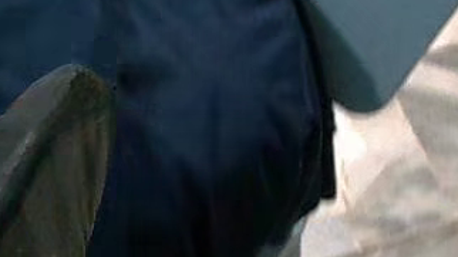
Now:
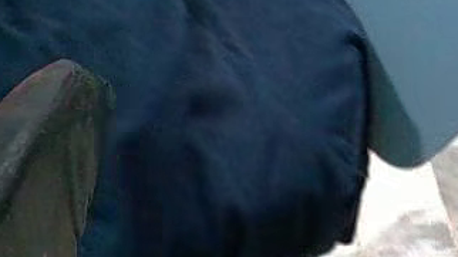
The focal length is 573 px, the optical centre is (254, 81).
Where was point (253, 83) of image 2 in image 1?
[188, 50]
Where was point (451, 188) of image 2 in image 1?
[427, 130]
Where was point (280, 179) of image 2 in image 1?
[232, 140]
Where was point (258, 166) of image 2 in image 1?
[206, 131]
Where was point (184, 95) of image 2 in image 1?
[115, 74]
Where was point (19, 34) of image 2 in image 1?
out of view
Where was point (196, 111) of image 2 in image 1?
[131, 88]
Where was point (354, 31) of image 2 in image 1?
out of view
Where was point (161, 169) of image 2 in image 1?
hidden
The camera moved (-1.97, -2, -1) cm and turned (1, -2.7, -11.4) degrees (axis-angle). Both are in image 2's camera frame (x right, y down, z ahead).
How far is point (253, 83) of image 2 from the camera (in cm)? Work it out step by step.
Match in image 1: (188, 50)
Lens distortion: small
Corrected for the turn = (188, 50) rotated by (-1, 2.7, 11.4) degrees = (221, 50)
Shift in y = 50 − 83 = -33 px
Pixels from centre = 50 − 81 = -31 px
Depth = (focal length × move down − pixels from centre × move ahead) ÷ shift = (573 × (-2) − (-31) × (-1)) ÷ (-33) = (-1146 − 31) ÷ (-33) = -1177 ÷ (-33) = 35.7 cm
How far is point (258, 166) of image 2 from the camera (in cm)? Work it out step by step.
Match in image 1: (206, 131)
Lens distortion: small
Corrected for the turn = (206, 131) rotated by (-1, 2.7, 11.4) degrees = (223, 133)
Shift in x = 223 − 258 = -35 px
Pixels from centre = 223 − 254 = -31 px
Depth = (focal length × move right − pixels from centre × move ahead) ÷ shift = (573 × (-1.97) − (-31) × (-1)) ÷ (-35) = (-1128.81 − 31) ÷ (-35) = -1159.81 ÷ (-35) = 33.1 cm
